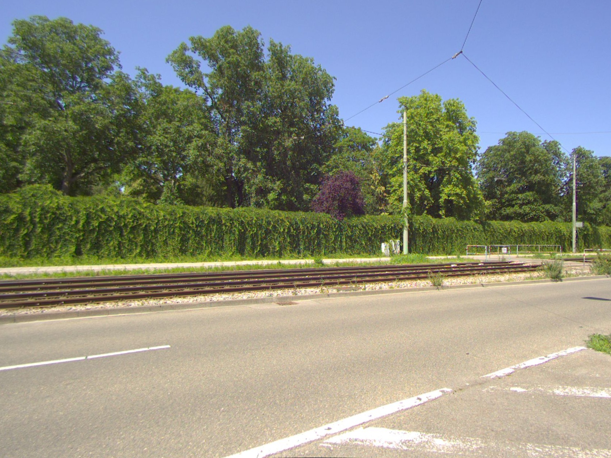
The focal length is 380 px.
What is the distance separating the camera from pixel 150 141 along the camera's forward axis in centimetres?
2526

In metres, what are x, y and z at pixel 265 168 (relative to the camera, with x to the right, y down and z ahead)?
(-3.32, -4.83, 31.67)

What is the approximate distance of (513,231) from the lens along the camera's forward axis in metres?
35.9

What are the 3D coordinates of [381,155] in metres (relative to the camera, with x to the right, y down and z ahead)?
(9.24, -8.63, 45.38)

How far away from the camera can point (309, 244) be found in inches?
956

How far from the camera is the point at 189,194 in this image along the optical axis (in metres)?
45.5

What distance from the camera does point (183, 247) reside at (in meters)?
20.3

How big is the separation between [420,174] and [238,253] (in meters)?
21.6

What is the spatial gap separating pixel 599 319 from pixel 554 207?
42940 mm

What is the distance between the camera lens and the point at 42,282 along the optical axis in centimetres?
1204

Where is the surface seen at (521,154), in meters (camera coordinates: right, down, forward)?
(26.42, -8.82, 45.04)

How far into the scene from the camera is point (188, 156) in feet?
84.9

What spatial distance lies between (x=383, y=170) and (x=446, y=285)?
1352 inches

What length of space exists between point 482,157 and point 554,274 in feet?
143

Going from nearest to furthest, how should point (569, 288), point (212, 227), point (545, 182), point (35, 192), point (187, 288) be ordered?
point (187, 288), point (569, 288), point (35, 192), point (212, 227), point (545, 182)

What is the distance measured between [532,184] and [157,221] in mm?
43196

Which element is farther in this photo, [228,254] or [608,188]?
[608,188]

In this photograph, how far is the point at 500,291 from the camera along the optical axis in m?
10.1

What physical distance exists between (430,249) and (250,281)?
70.0ft

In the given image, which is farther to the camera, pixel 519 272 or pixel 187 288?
pixel 519 272

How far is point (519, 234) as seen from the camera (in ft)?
120

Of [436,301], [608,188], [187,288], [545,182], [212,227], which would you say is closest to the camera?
[436,301]

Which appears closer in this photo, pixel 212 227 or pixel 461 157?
pixel 212 227
